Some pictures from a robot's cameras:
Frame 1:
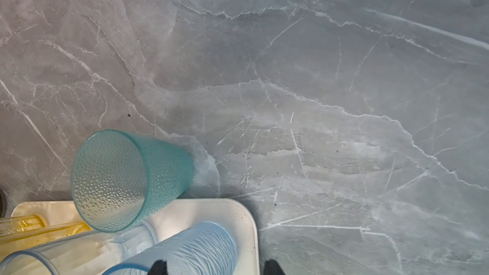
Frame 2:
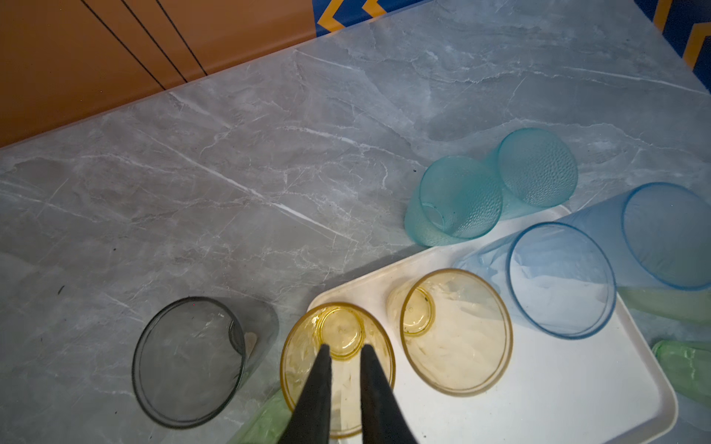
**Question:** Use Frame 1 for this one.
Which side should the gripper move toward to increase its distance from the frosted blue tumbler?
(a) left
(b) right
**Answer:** b

